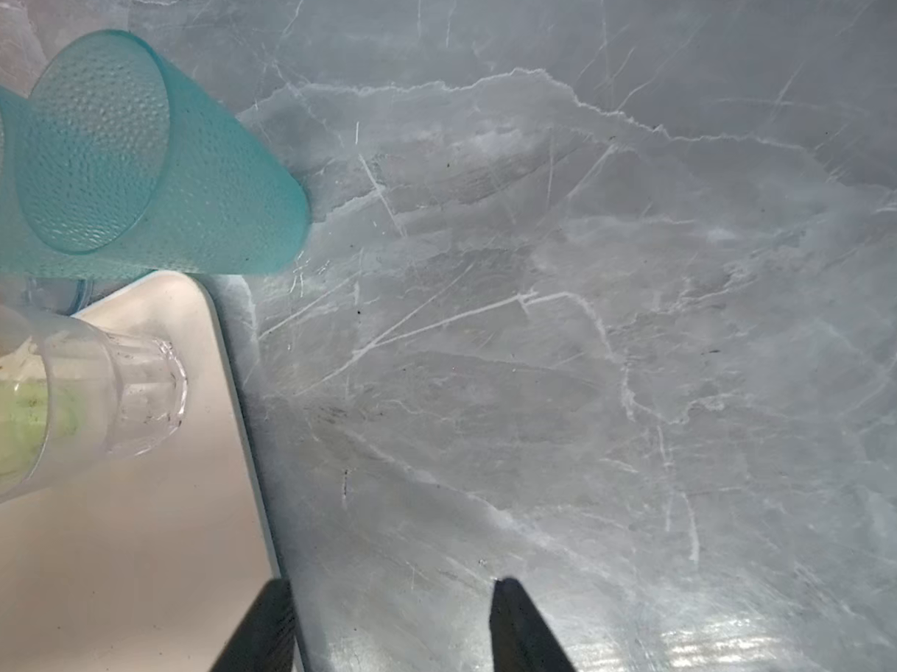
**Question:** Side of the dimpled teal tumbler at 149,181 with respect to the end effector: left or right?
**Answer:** Looks like left.

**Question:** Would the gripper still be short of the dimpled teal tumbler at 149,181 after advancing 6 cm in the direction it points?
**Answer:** Yes

